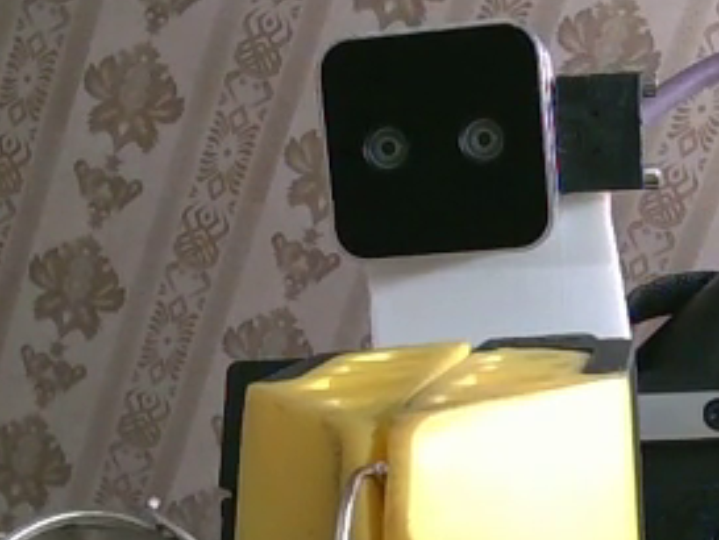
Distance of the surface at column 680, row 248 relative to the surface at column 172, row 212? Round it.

34 cm

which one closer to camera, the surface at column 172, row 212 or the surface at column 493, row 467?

The surface at column 493, row 467

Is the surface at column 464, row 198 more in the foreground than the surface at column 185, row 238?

Yes

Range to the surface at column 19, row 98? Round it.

71 cm

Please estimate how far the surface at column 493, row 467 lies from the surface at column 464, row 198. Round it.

9 cm

